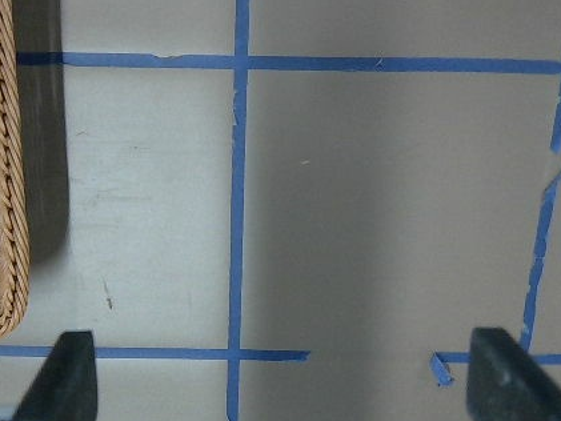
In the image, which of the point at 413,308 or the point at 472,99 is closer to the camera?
the point at 472,99

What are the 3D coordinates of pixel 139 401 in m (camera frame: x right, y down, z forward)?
(-0.120, 0.163, 0.526)

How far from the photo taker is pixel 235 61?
17.75 inches

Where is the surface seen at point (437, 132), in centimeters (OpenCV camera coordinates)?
(11.7, -5.9, 47.5)

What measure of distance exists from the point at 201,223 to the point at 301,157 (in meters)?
0.093

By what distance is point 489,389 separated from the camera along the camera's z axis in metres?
0.138

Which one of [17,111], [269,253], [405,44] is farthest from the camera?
[269,253]

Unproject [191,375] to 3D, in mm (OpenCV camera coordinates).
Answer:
(-75, 138, 522)

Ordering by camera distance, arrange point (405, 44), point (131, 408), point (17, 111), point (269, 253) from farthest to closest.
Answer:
point (131, 408) > point (269, 253) > point (405, 44) > point (17, 111)

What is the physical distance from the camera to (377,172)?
0.481 metres

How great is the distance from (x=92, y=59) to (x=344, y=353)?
0.307 meters

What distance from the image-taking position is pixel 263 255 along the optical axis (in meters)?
0.495

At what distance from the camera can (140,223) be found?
48.1cm

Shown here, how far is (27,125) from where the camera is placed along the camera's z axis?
454mm

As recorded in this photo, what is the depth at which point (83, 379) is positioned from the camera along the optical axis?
0.131 m

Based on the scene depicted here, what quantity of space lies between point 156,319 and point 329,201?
17.0 centimetres

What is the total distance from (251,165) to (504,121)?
191 mm

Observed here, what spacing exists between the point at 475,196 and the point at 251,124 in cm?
18.1

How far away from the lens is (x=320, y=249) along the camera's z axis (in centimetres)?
49.7

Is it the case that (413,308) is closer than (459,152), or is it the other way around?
(459,152)

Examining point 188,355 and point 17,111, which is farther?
point 188,355

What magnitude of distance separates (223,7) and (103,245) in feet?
0.670

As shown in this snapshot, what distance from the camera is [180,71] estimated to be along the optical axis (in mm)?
450
